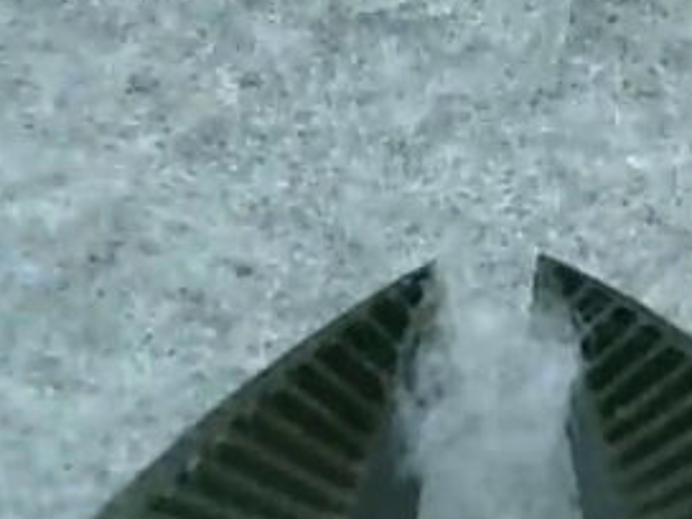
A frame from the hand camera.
distance from the surface at column 662, row 382 to the surface at column 436, row 405 is roughly 1.3 inches
The picture puts the surface at column 319, row 69 at a depth of 5.4 inches.
In the real scene, the surface at column 281, row 240 and the surface at column 319, row 69 are separated by 0.8 inches, point to point.
The picture puts the surface at column 324, row 428 at a depth of 4.2 inches.
Ranking the surface at column 662, row 382 and the surface at column 281, row 240 by depth, the farther comes out as the surface at column 281, row 240.
The surface at column 553, row 449 sits 5.2 inches from the camera.
The camera is separated from the surface at column 436, row 405 by 5.3 inches.
Looking through the camera, the surface at column 105, row 471 is about 5.7 inches away.
